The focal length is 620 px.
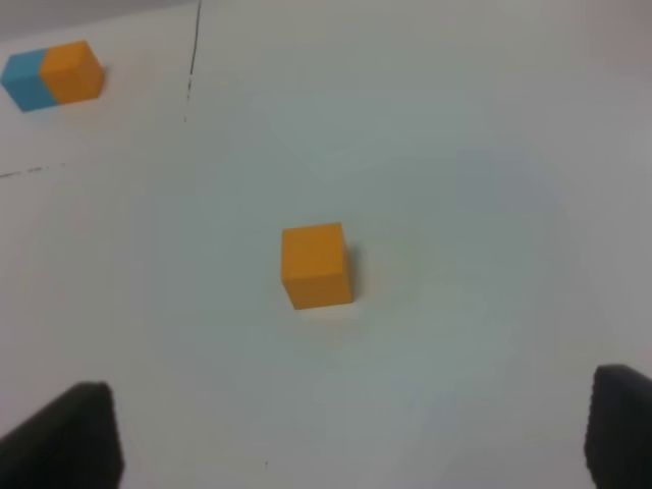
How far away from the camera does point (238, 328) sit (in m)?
0.356

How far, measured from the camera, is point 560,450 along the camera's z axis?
0.291 metres

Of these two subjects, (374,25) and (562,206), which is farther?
(374,25)

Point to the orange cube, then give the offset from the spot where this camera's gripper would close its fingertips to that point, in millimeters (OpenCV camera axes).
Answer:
(317, 266), offset (-8, -19, 211)

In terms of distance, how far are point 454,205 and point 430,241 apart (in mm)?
33

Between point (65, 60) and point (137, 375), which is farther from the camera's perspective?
point (65, 60)

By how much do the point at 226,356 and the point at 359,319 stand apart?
77 mm

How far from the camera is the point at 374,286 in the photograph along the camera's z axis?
0.361 m

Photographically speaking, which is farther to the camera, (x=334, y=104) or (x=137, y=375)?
(x=334, y=104)

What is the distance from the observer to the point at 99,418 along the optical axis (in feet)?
0.362

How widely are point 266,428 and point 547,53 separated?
0.347 meters

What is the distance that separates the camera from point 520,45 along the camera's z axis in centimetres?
48.4

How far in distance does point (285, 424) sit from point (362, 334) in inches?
2.50

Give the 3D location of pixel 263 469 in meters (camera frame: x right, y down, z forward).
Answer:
(-0.032, 0.109, 0.305)

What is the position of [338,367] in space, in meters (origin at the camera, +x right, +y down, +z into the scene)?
(0.006, 0.065, 0.333)

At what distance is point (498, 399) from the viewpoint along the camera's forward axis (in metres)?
0.310

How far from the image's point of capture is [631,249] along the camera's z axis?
355mm

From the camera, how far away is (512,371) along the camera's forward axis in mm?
318
